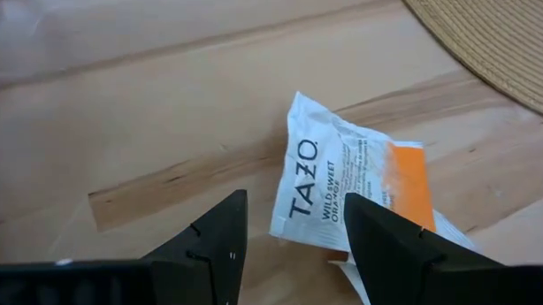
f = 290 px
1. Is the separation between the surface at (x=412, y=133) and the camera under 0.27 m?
Yep.
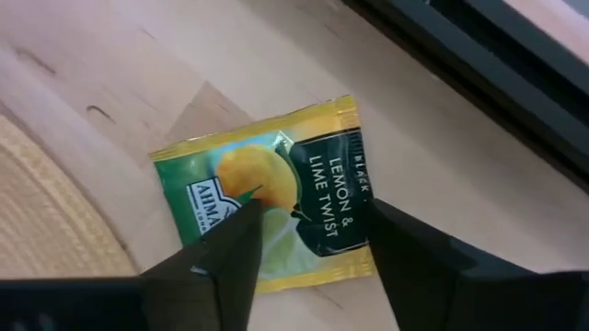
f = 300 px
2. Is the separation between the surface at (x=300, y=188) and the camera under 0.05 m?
Nope.
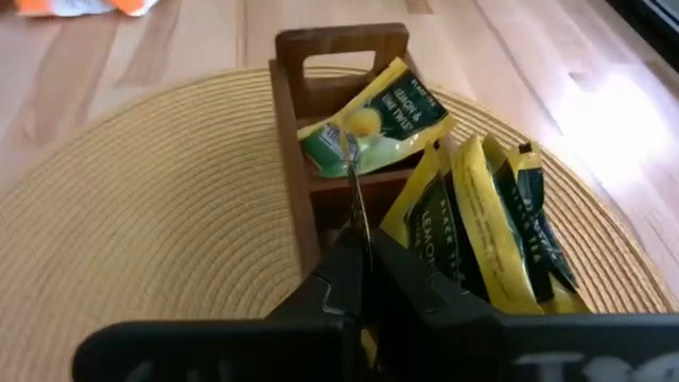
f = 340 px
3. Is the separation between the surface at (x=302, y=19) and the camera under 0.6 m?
Yep.
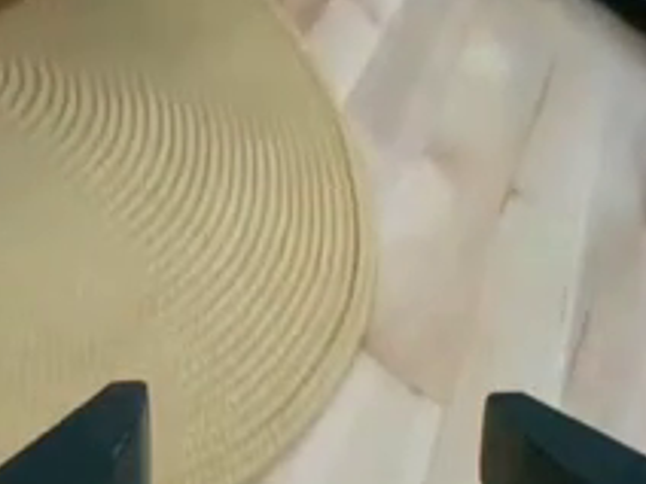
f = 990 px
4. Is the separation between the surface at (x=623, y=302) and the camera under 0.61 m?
Yep.
